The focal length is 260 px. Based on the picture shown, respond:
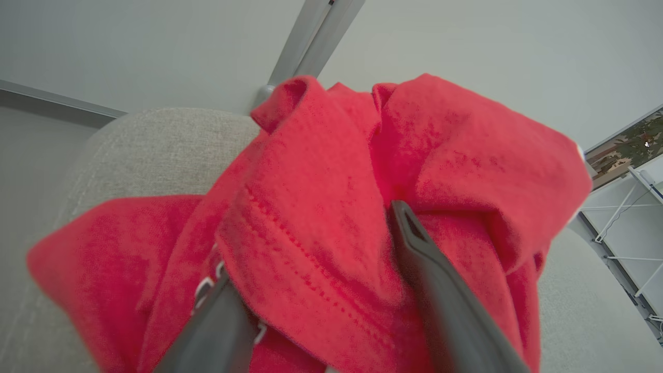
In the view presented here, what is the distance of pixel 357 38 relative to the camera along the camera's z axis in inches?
16.72

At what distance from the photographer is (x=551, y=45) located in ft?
1.609

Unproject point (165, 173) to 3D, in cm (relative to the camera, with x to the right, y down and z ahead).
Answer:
(-9.8, -0.7, 14.8)

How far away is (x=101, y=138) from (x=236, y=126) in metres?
0.090

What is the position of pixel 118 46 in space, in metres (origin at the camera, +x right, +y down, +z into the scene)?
(-0.319, -0.210, 0.365)

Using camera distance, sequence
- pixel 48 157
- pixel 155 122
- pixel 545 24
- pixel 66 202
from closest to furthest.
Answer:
pixel 66 202 → pixel 155 122 → pixel 48 157 → pixel 545 24

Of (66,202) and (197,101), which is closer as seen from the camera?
(66,202)

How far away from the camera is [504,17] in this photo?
1.420 ft

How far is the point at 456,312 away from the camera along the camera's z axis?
61mm

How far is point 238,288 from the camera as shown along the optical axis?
67mm

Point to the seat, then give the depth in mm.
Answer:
[155,145], 161 mm

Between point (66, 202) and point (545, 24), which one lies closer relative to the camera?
point (66, 202)

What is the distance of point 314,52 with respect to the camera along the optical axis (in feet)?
1.419

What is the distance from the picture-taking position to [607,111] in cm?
68.9

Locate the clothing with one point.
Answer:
(321, 207)

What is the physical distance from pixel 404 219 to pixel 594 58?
77.6cm

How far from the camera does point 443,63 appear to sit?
19.31 inches

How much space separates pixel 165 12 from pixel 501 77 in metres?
0.632

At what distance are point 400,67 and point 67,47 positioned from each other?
1.772ft
